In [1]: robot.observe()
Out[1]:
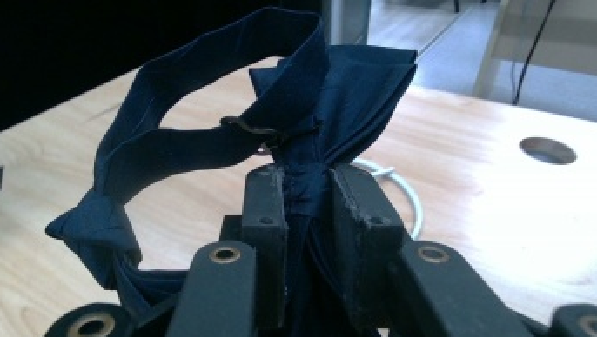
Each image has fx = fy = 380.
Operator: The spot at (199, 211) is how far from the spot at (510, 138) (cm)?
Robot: 33.1
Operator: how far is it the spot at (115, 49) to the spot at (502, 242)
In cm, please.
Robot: 124.6
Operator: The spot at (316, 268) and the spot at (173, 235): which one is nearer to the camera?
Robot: spot at (316, 268)
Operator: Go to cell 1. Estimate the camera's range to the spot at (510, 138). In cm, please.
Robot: 41.4
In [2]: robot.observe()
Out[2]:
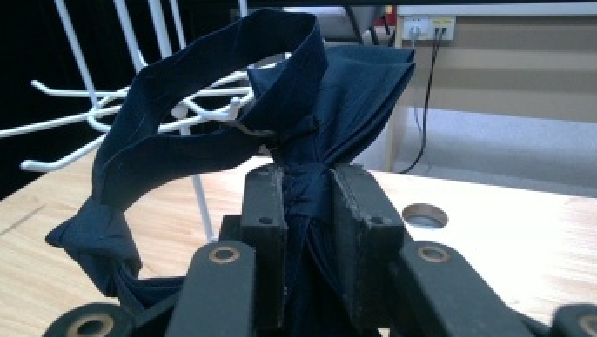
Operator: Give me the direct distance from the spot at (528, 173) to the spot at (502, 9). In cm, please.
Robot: 69.3
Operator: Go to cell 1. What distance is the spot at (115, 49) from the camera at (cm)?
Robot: 119.3
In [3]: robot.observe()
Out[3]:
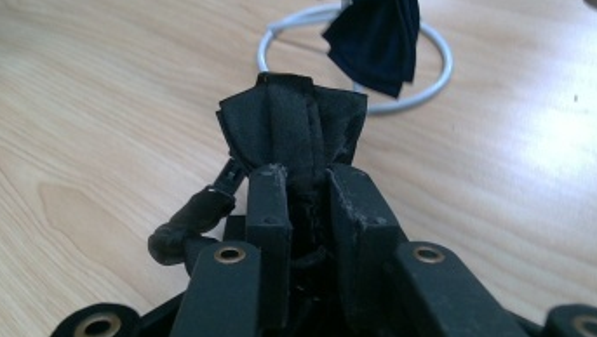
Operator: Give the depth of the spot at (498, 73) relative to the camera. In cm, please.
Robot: 26.3
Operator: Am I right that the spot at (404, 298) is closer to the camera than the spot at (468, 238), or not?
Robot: yes
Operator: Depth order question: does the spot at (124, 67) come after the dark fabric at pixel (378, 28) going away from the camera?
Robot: yes
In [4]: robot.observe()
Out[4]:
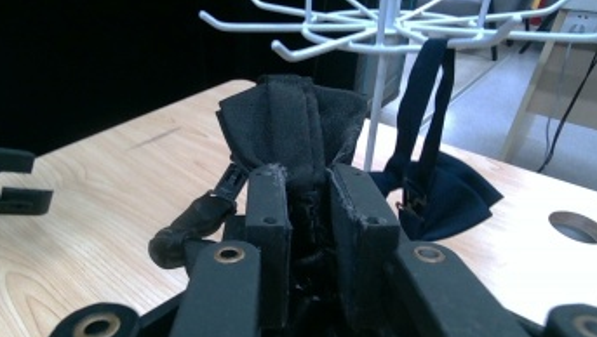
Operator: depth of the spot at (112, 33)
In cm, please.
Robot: 104.9
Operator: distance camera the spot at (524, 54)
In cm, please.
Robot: 308.3
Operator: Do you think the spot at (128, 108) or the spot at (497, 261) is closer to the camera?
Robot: spot at (497, 261)
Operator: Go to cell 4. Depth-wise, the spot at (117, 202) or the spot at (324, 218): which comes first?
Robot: spot at (324, 218)
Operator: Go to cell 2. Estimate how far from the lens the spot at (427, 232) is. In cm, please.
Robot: 41.6
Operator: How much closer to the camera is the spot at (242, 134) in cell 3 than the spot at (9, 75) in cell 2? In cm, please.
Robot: 90.8
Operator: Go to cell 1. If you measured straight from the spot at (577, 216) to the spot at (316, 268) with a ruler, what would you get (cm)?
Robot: 31.9
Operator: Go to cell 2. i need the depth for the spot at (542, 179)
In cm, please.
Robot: 155.5
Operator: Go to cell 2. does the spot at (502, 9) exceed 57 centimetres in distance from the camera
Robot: yes
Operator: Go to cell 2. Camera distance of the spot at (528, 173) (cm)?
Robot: 160.2
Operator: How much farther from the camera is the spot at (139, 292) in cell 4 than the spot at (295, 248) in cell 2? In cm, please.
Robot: 20.6
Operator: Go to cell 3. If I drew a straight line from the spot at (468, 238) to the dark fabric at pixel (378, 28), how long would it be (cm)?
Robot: 10.3
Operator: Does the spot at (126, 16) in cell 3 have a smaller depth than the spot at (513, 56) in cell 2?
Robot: yes
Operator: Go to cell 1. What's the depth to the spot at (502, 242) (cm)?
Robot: 29.9
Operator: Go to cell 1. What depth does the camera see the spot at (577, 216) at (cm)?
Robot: 32.1
